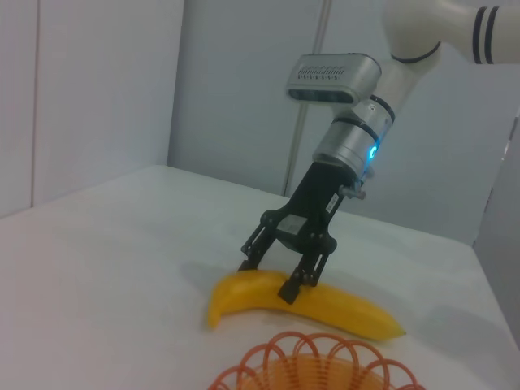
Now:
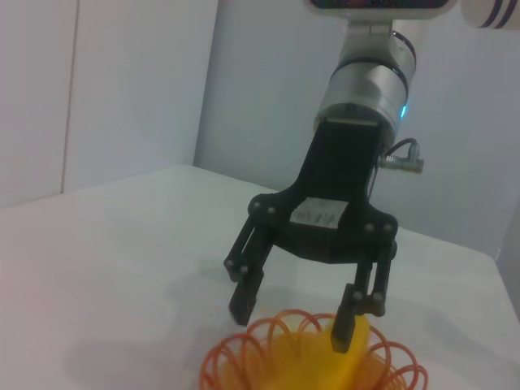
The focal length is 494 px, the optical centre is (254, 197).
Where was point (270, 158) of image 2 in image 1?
[246, 155]
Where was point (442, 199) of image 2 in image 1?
[419, 189]
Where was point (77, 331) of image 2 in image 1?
[61, 365]
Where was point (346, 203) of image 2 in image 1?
moved
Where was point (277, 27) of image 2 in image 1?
[247, 20]
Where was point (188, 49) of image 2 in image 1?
[157, 47]
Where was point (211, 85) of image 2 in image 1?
[182, 82]
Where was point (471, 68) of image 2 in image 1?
[444, 58]
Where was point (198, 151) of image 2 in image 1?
[172, 150]
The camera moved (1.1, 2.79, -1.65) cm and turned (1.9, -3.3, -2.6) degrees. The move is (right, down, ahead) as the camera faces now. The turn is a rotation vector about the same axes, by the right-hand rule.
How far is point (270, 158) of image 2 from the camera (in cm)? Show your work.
Match in image 1: (246, 155)
Lens distortion: small
With the camera's turn undone = (246, 155) rotated by (-1.9, 3.3, 2.6) degrees = (276, 172)
Shift in y = 172 − 158 = 14 px
Pixels from centre = 172 − 197 = -25 px
Depth = (focal length × move down − pixels from centre × move ahead) ÷ shift = (494 × 2.79 − (-25) × (-1.65)) ÷ 14 = (1378.26 − 41.25) ÷ 14 = 1337.01 ÷ 14 = 95.5 cm
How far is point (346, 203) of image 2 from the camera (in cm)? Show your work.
Match in image 1: it moved, so can't triangulate
Depth by eye ≈ 34.1 cm
